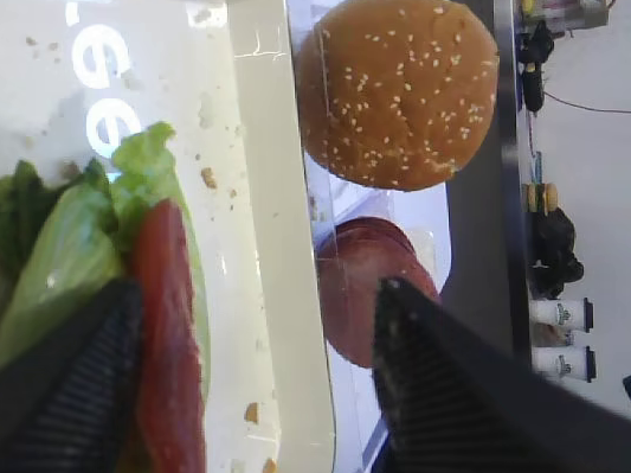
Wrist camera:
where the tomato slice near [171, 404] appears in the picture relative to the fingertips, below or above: Below.
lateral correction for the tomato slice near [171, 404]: 0.017m left.
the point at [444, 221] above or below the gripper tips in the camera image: Above.
